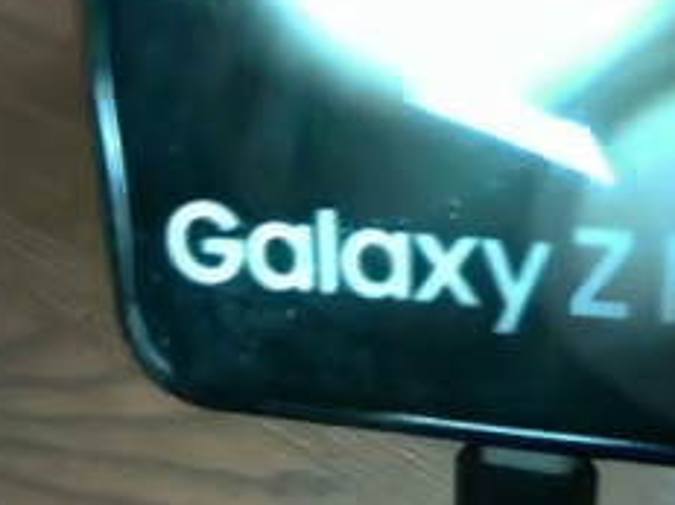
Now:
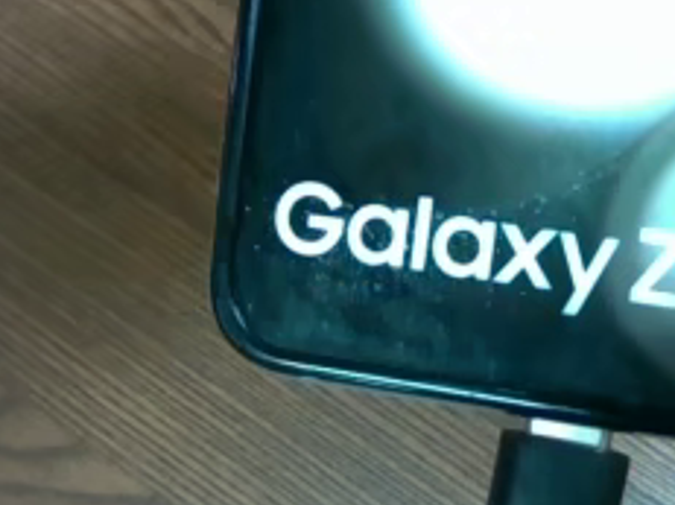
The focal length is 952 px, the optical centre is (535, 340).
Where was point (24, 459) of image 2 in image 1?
[72, 390]
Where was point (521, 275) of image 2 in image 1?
moved
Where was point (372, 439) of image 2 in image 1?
hidden
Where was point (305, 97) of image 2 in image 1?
moved
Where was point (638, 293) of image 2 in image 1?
moved
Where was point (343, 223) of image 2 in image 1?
moved
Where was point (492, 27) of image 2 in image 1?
moved
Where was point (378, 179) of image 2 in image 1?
moved
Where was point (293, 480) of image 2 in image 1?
hidden
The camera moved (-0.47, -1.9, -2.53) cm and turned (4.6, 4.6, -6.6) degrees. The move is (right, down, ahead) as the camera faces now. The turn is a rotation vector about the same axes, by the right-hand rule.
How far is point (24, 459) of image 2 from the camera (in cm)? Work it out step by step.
Same point in image 1: (72, 390)
Lens distortion: small
With the camera's turn undone = (72, 390) rotated by (-4.6, -4.6, 6.6) degrees = (-37, 410)
Parallax in x = -37 - 24 = -61 px
Pixels from centre = -37 - 535 = -572 px
Depth = (focal length * move right - pixels from centre * move ahead) / parallax = (952 * (-0.47) - (-572) * (-2.53)) / (-61) = (-447.44 - 1447.16) / (-61) = -1894.6 / (-61) = 31.1 cm
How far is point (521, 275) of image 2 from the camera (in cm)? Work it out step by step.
Same point in image 1: it moved, so can't triangulate
Depth: about 7.9 cm
